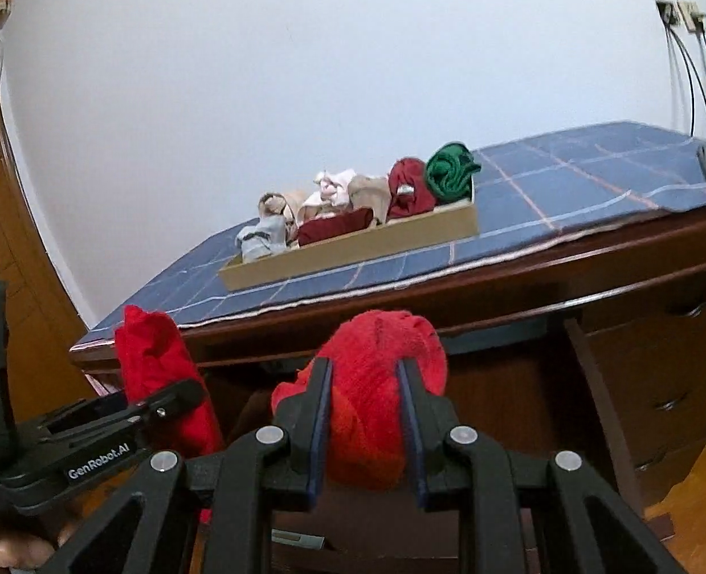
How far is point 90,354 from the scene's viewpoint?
0.48 meters

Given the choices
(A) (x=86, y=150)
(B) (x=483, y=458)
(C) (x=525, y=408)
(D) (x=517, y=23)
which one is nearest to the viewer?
(B) (x=483, y=458)

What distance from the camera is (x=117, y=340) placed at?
18.4 centimetres

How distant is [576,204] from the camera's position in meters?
0.28

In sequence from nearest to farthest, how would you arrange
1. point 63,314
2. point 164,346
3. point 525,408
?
point 164,346, point 525,408, point 63,314

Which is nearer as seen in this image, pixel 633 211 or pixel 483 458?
pixel 483 458

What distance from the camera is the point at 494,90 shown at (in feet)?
2.06

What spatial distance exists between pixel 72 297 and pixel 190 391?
1.79 meters

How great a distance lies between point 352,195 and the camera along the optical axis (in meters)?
0.41

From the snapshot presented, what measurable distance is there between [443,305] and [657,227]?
19.2 cm

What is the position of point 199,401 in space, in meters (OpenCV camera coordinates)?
(-0.094, 0.070, 0.193)

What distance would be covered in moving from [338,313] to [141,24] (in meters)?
1.05

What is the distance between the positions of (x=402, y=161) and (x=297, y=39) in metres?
0.47

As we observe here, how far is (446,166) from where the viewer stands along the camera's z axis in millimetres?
378

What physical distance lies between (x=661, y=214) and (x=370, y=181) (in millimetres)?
316

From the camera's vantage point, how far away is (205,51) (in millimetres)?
694

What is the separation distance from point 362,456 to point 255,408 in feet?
1.24

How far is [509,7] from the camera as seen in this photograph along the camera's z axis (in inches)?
20.17

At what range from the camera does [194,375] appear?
19.8 centimetres

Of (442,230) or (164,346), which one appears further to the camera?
(442,230)

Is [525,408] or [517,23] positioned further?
[517,23]

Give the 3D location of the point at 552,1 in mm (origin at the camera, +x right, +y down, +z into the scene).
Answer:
(429, -615, 474)

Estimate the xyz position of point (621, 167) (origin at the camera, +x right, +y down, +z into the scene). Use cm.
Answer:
(33.1, -14.4, 32.2)
